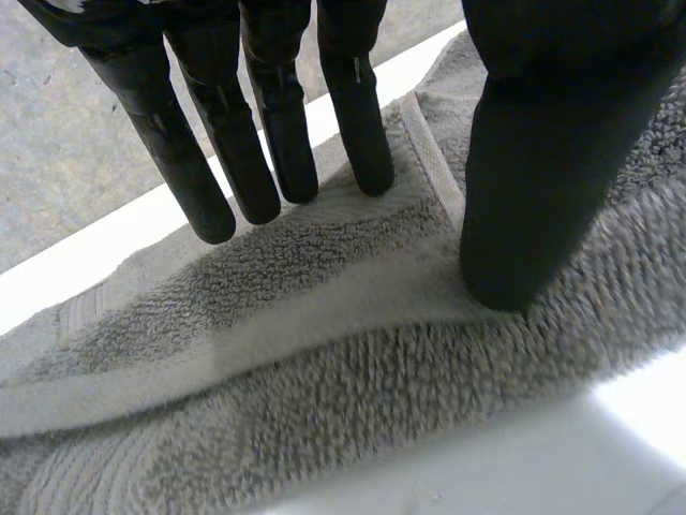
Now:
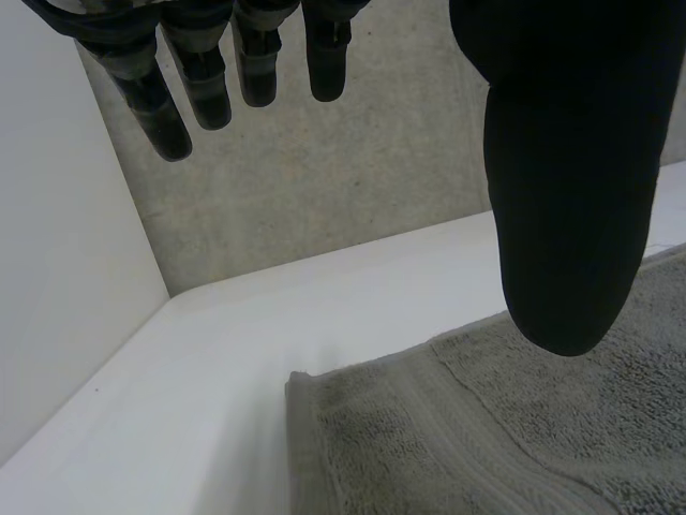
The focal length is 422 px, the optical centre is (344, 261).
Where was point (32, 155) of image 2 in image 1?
out of view
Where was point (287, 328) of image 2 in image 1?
out of view
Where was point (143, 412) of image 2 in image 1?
out of view
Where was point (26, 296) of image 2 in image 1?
out of view
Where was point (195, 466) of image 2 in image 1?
out of view
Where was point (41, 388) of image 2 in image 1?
out of view
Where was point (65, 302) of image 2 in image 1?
out of view
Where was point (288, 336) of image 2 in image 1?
out of view
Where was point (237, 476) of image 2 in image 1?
out of view
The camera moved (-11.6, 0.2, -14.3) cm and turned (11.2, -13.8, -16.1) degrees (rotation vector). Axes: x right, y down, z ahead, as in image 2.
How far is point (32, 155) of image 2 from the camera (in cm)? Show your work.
Match in image 1: out of view, so can't triangulate
Estimated depth ≈ 45.4 cm
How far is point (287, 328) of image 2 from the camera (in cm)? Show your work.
Match in image 1: out of view, so can't triangulate
Estimated depth ≈ 43.4 cm
